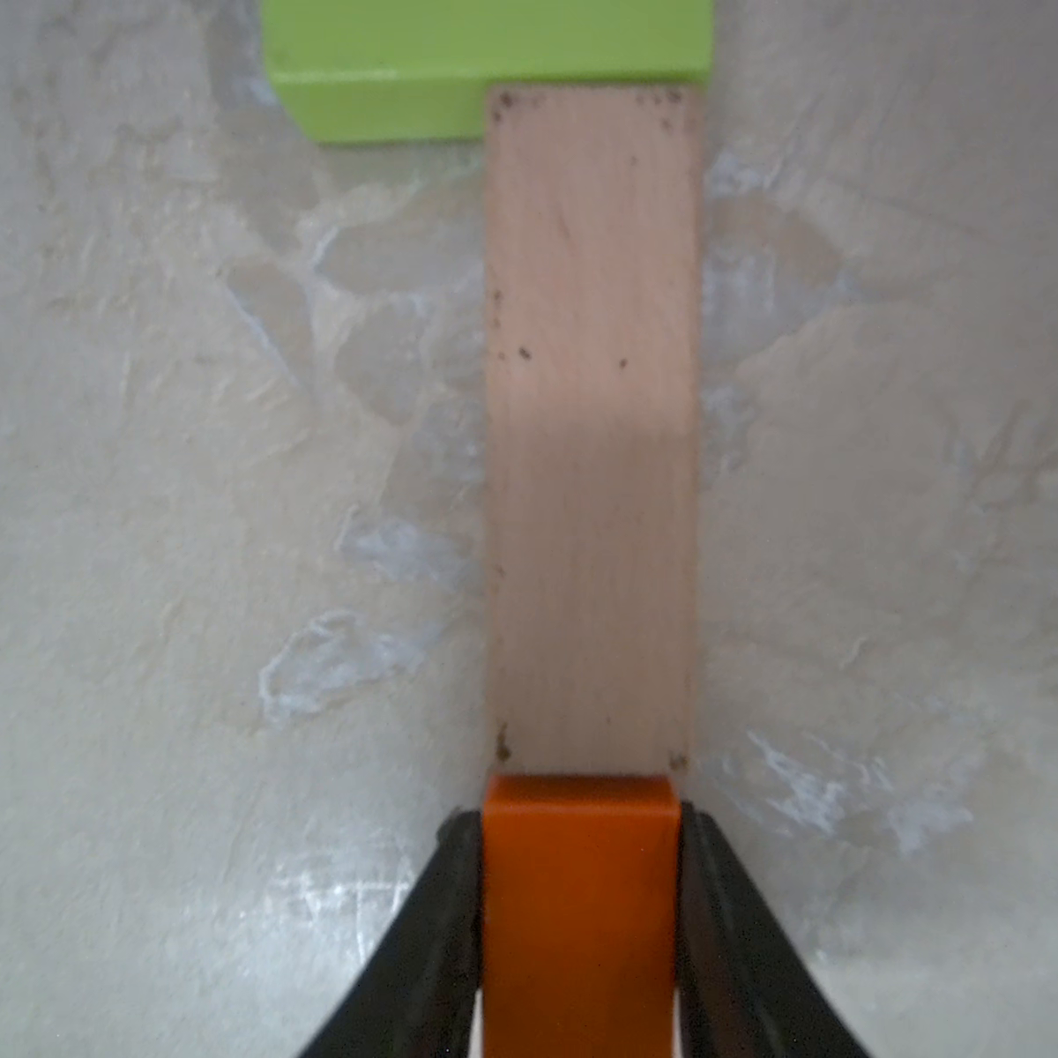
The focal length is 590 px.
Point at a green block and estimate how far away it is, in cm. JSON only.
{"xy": [404, 83], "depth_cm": 8.2}
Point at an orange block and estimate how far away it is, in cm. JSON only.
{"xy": [580, 917], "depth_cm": 8.2}
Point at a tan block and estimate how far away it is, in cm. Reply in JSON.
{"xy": [592, 413], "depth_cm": 8.3}
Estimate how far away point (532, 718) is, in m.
0.085
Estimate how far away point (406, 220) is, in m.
0.096
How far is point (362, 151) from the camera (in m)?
0.095
